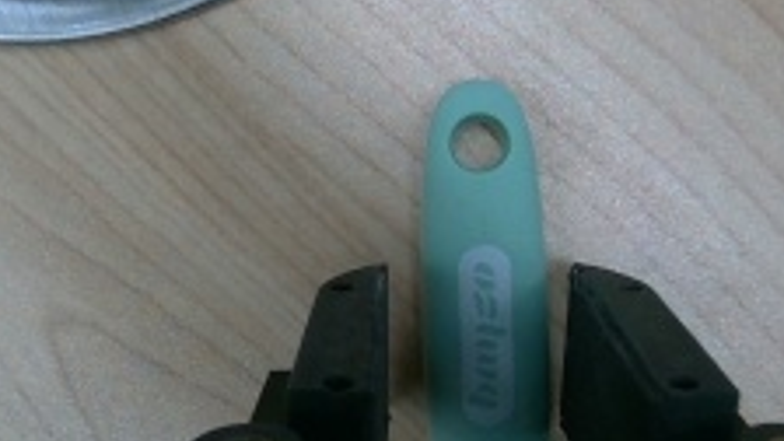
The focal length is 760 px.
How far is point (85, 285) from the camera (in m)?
0.114
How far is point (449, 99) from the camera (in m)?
0.107
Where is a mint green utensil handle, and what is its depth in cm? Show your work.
Position in the image: (484, 309)
Opposite edges: (428, 390), (547, 390)
Apparent span = 547 - 428 = 119 px
True span ~ 1.4 cm
Distance from the camera = focal length * true span / apparent span = 760 * 1.4 / 119 = 8.9 cm
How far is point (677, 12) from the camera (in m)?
0.107
